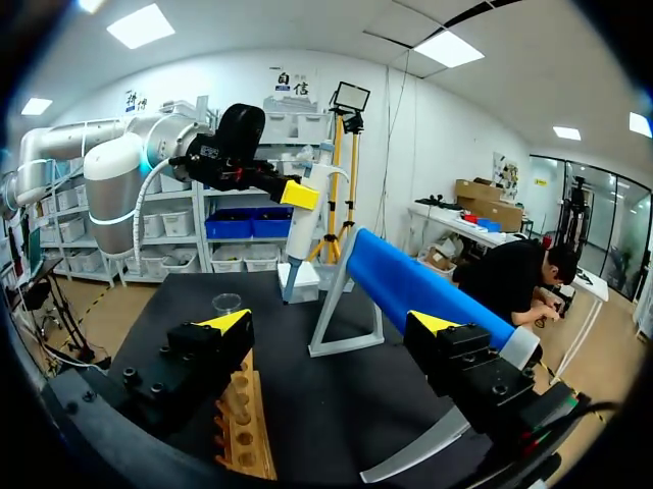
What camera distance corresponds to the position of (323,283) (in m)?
0.619

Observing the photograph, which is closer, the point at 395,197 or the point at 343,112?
the point at 343,112

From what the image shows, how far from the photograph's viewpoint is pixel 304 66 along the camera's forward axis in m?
1.866

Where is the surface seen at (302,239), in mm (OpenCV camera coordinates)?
(-35, 2, 265)

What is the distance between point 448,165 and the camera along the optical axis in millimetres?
2744

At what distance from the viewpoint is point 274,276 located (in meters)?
0.705

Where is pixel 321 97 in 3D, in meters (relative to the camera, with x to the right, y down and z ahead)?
(-0.100, -1.588, 2.047)

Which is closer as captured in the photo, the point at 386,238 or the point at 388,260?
the point at 388,260

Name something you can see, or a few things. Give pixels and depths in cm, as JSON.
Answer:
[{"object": "blue stand", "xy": [418, 290], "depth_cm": 18.7}]

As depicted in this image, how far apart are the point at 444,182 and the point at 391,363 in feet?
10.132

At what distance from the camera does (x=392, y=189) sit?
8.600 feet

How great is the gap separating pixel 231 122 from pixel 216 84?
2431mm

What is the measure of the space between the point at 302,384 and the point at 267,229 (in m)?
1.539

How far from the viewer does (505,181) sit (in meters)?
3.154

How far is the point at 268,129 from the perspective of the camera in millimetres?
1591

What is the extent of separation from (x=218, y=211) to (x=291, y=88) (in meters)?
1.563

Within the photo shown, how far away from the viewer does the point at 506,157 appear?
3.033 metres

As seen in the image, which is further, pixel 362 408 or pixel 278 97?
pixel 278 97
